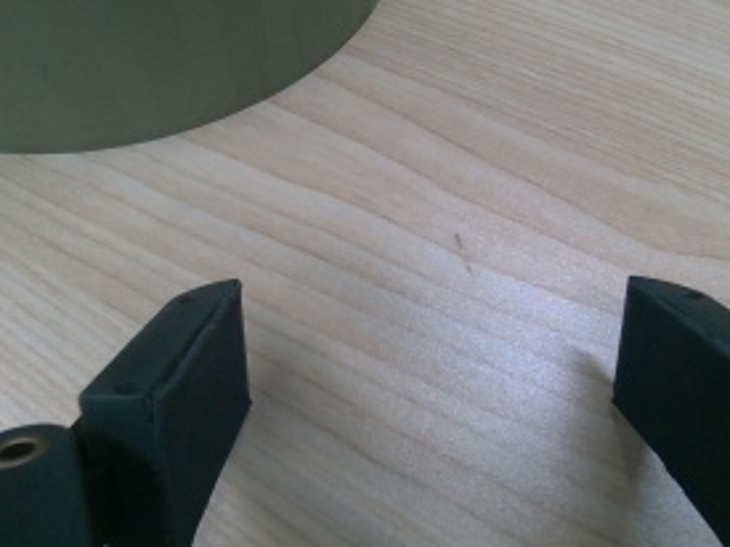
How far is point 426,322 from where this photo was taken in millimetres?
113

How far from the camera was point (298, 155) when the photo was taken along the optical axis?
0.135 meters

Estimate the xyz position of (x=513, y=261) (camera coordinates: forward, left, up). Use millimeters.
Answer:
(119, -31, 2)

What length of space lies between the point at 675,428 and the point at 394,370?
0.159 ft

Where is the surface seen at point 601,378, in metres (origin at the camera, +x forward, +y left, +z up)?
(0.106, -0.044, -0.020)

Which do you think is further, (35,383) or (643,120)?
(643,120)

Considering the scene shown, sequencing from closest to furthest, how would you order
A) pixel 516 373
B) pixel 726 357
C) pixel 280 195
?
pixel 726 357 < pixel 516 373 < pixel 280 195

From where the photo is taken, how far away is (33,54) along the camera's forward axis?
0.112 metres

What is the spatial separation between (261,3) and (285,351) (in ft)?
0.238

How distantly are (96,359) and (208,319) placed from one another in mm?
45

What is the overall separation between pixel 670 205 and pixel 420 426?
75 millimetres

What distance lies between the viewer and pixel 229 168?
0.133 meters

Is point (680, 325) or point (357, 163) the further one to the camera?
point (357, 163)

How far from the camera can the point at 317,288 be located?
0.117 meters

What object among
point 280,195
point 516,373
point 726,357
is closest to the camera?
point 726,357

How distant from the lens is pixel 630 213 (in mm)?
124

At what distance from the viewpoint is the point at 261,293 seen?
117 mm

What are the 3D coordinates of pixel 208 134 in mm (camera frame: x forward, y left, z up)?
(139, 37, 33)

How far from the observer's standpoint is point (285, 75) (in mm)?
142

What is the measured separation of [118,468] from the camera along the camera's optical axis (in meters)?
0.062

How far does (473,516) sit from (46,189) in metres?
0.113

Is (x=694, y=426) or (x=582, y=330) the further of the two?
(x=582, y=330)

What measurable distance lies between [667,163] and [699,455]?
0.082 m
